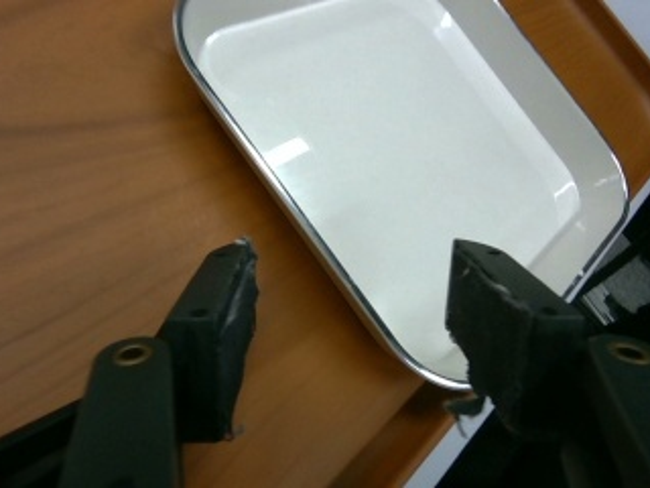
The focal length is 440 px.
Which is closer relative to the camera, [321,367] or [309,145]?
[321,367]

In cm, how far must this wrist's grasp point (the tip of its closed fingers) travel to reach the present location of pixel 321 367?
3.4

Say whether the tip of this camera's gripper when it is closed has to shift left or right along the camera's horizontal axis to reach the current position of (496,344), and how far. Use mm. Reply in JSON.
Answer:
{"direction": "right", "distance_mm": 23}

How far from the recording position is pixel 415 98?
18.7 cm

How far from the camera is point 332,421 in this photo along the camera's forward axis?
4.95 inches

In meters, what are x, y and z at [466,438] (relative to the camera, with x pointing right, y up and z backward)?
(0.046, -0.063, -0.143)

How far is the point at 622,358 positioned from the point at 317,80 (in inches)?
5.45

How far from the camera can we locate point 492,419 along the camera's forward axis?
14.8 cm

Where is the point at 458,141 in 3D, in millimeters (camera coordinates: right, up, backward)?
(57, 44, -189)

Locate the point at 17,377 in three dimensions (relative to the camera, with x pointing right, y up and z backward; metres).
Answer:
(-0.070, -0.030, -0.099)

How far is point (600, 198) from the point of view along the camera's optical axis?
198 millimetres

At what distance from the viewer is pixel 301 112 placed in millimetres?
159

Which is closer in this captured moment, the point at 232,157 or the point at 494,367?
the point at 494,367

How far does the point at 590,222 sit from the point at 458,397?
0.110 m

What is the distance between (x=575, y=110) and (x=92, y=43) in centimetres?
19.7

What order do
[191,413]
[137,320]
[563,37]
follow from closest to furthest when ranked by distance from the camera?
[191,413]
[137,320]
[563,37]

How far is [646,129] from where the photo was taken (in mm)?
250

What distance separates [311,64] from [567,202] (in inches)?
5.15

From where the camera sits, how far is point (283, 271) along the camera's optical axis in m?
0.136

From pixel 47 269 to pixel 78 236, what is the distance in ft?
0.036

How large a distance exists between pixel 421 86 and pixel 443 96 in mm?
12

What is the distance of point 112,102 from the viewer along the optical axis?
0.132 meters

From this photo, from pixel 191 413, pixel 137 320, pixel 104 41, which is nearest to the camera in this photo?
pixel 191 413

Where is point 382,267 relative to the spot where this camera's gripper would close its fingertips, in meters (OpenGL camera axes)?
(0.012, 0.000, -0.037)

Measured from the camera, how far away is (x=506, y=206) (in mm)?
188

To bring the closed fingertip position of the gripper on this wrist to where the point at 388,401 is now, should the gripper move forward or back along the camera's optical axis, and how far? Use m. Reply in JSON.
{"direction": "forward", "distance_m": 0.022}

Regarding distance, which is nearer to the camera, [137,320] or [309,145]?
[137,320]
